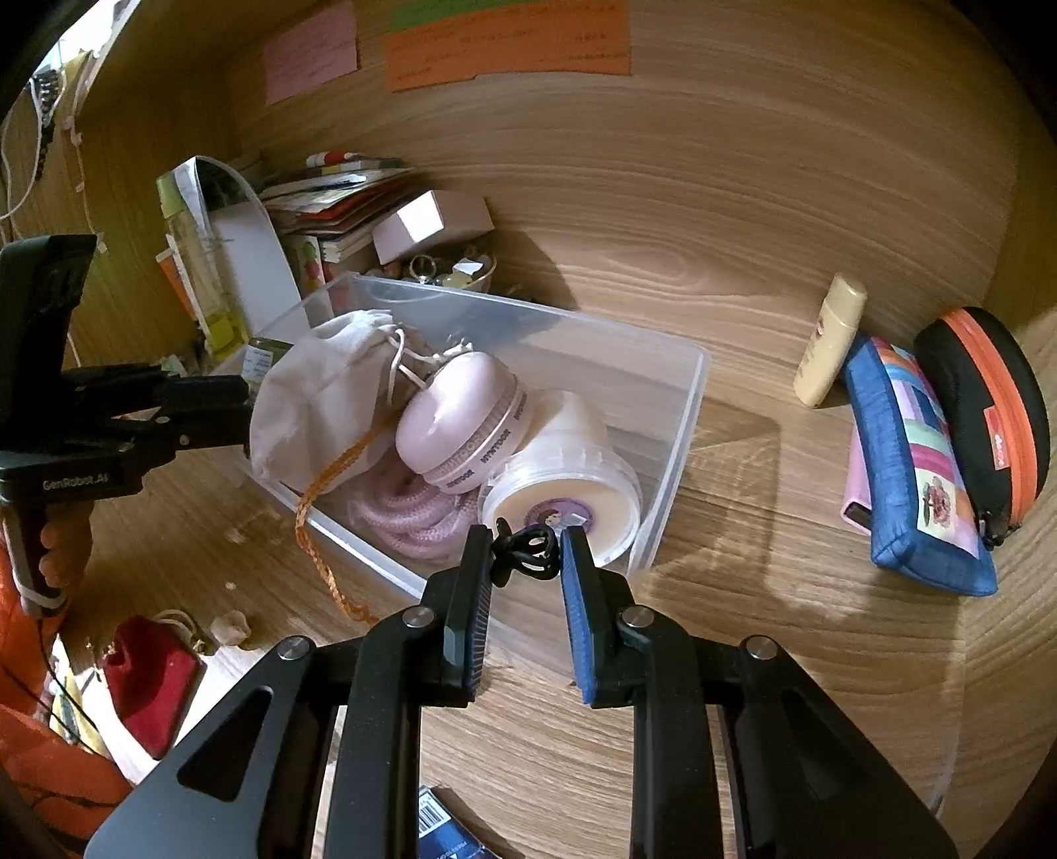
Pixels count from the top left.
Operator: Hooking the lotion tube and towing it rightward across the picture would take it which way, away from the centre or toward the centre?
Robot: Away from the centre.
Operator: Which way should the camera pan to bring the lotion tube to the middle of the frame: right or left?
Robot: Right.
